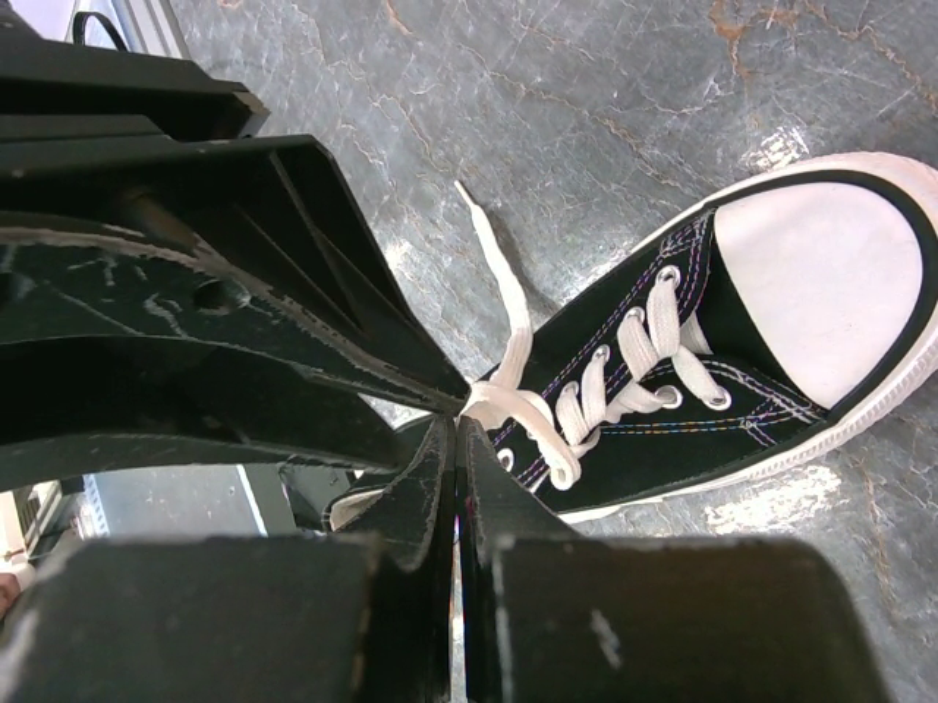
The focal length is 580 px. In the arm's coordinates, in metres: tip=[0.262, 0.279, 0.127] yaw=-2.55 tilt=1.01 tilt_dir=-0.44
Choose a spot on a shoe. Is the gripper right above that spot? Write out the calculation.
Shoe: pixel (767, 325)
Going straight down, the gripper lands at: (565, 406)
Offset right in the picture ≈ 0.058 m
Offset up in the picture ≈ 0.027 m
Picture right, in the arm's axes = (cos(yaw), sin(yaw)) = (cos(-2.55), sin(-2.55)) = (-0.830, -0.558)
Picture up, in the arm's axes = (-sin(yaw), cos(yaw)) = (0.558, -0.830)
Move = offset right * picture right + offset up * picture up = 0.058 * (-0.830, -0.558) + 0.027 * (0.558, -0.830) = (-0.033, -0.055) m
Goal = tip + move = (0.262, 0.279) + (-0.033, -0.055) = (0.229, 0.224) m
Length of the move = sqrt((-0.033)^2 + (-0.055)^2) = 0.064 m
Lined up (within 0.02 m)? 0.064 >= 0.02, so no
